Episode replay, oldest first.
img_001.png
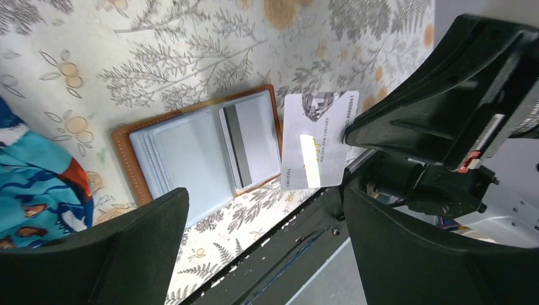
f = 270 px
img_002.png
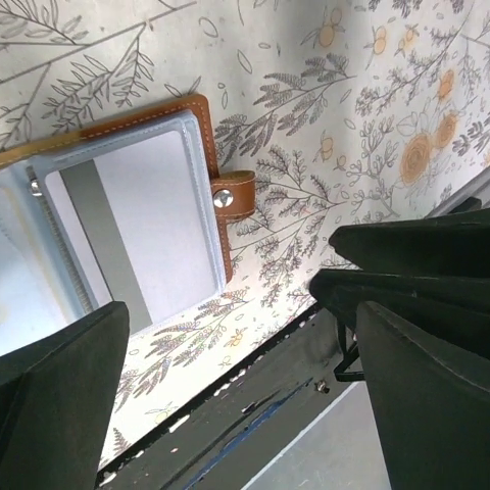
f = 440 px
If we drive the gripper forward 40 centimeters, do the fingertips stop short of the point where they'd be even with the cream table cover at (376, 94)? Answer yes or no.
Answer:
no
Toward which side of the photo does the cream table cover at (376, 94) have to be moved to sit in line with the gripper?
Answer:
left
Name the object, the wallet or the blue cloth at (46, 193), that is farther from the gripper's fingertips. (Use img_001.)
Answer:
blue cloth
